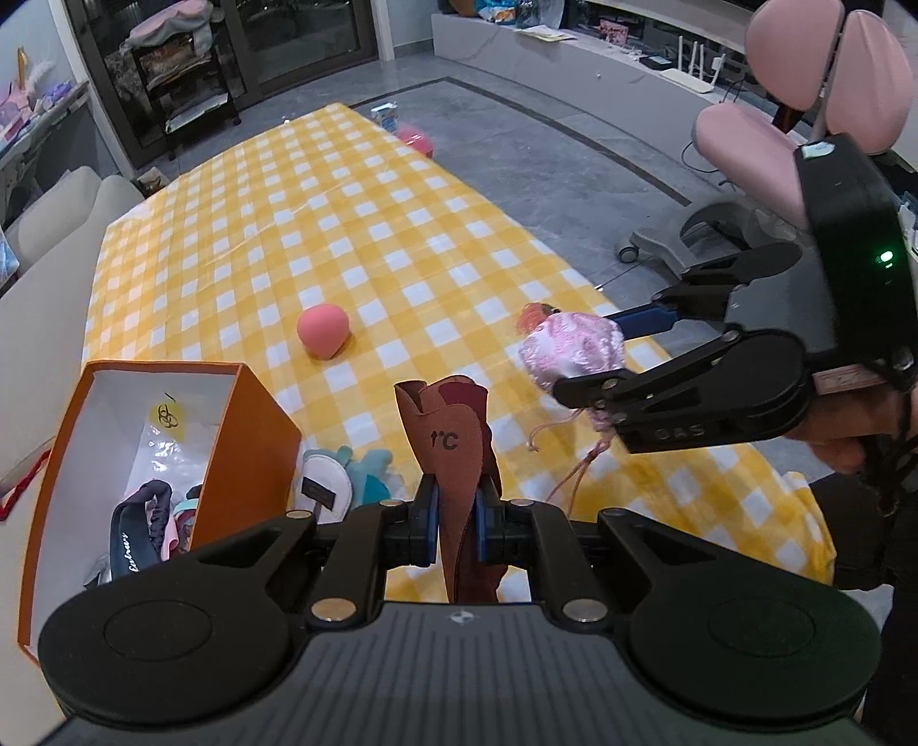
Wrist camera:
depth order the brown leather pouch seen at (451, 442) vs the open orange box seen at (229, 459) - farther ... the open orange box
the pink egg-shaped sponge seen at (322, 330) width (real) ... 5.4 cm
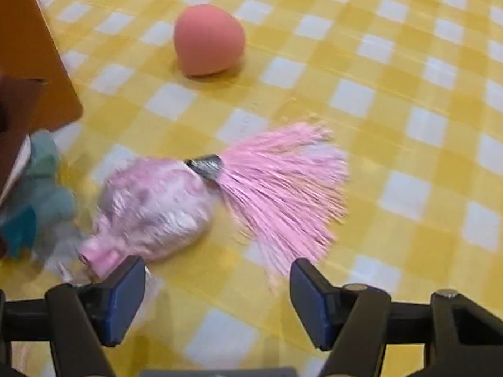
depth order the pink pouch seen at (159, 208) vs the pink tassel seen at (281, 182) - farther ... the pink tassel
the pink ball seen at (209, 41) width (real) ... 5.2 cm
